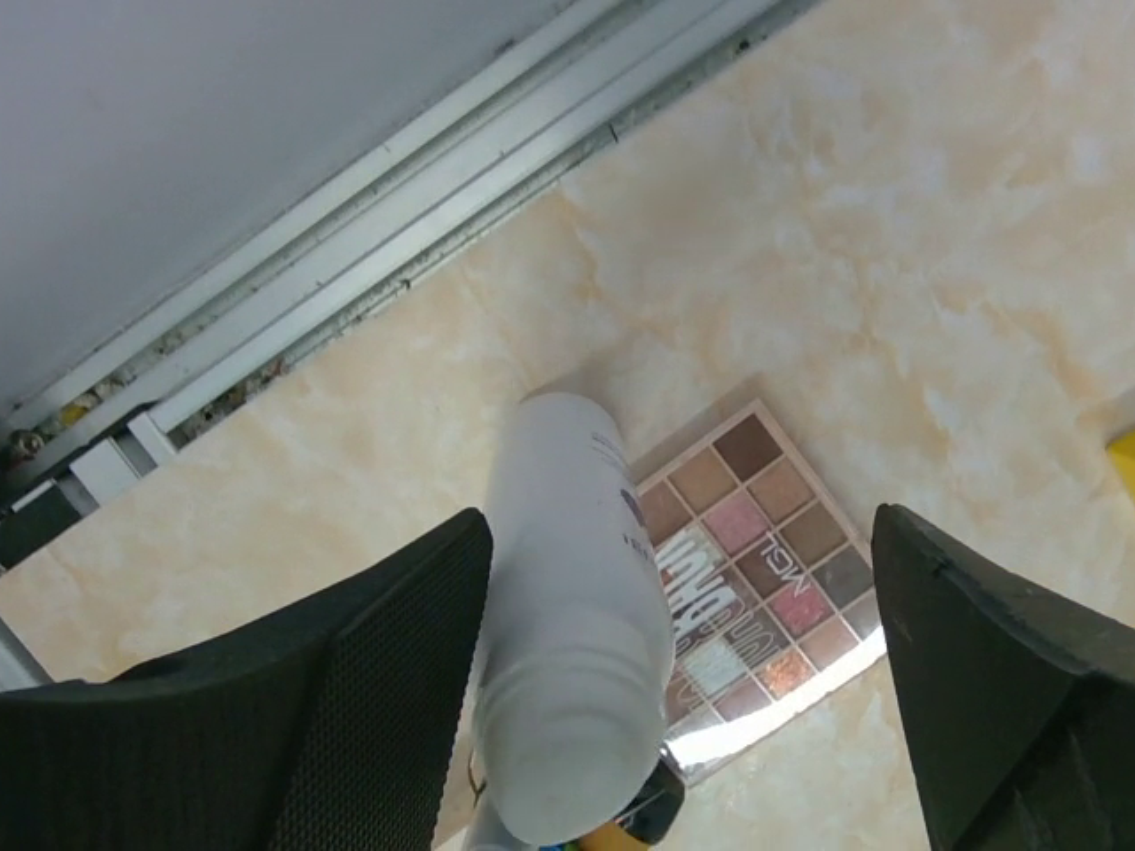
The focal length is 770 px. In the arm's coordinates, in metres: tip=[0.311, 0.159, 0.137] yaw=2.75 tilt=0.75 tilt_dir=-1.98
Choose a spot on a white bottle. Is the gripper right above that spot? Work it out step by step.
White bottle: at (577, 639)
Where the gripper would land: (676, 440)
Offset right in the image ≈ -0.017 m
Offset up in the image ≈ -0.011 m
Image right, in the arm's axes = (cos(yaw), sin(yaw)) = (cos(2.75), sin(2.75)) = (-0.924, 0.382)
Image up, in the arm's axes = (-sin(yaw), cos(yaw)) = (-0.382, -0.924)
Move = offset right × image right + offset up × image up = -0.017 × (-0.924, 0.382) + (-0.011) × (-0.382, -0.924) = (0.020, 0.004) m
New position = tip + move = (0.311, 0.159) + (0.020, 0.004) = (0.331, 0.163) m
Length of the move = √(0.020² + 0.004²) = 0.02040 m
Lined up (within 0.02 m)? 0.02040 ≥ 0.02, so no
